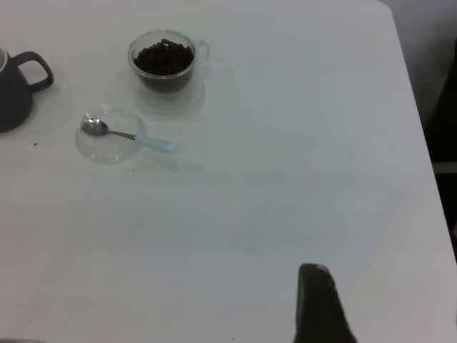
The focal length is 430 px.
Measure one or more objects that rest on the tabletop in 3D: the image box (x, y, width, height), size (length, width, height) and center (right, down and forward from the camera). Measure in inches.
clear glass cup: [128, 30, 81, 64]; [5.8, 3.6, 2.9]; [-3.1, -6.1, 23.5] in

